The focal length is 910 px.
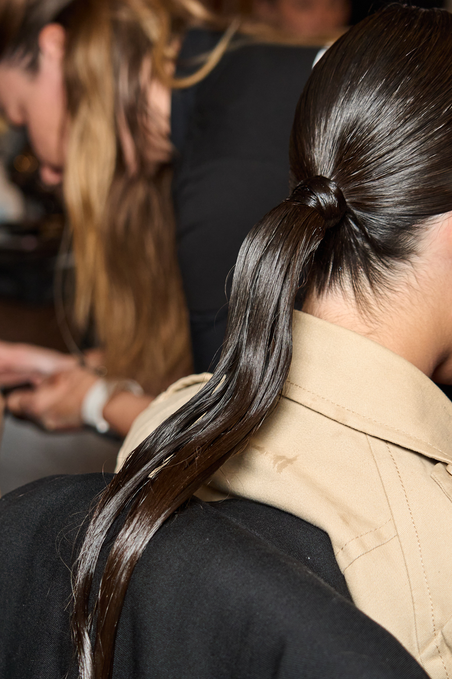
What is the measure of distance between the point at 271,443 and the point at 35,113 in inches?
35.3

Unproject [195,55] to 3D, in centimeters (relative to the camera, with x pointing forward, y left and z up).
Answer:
(120, 4, 37)

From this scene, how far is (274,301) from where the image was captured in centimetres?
62

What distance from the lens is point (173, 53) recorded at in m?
1.21

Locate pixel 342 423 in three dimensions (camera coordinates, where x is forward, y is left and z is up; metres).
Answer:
(0.63, -0.08, -0.06)

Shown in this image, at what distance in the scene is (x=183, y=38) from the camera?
1.23 metres

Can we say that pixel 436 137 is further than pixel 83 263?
No

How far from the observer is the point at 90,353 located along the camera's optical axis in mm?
1571

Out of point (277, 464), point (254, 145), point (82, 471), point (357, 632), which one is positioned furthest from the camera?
point (82, 471)

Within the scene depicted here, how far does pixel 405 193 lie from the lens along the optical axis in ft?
2.19

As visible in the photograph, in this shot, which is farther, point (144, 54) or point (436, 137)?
point (144, 54)

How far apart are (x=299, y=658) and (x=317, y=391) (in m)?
0.21

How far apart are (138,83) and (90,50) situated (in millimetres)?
82

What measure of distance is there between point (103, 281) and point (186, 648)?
94 centimetres

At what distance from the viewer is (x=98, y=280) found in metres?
1.43

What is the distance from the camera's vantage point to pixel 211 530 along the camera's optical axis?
55 cm

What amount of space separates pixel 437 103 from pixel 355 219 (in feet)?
0.33

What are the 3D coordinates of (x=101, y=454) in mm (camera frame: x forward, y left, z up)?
(1344, 185, -170)

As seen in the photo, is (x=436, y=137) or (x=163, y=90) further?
(x=163, y=90)

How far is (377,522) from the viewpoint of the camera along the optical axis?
23.1 inches

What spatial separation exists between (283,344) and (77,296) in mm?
923

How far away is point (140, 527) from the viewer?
1.84 ft

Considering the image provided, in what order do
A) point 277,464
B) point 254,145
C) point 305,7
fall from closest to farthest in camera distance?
1. point 277,464
2. point 254,145
3. point 305,7
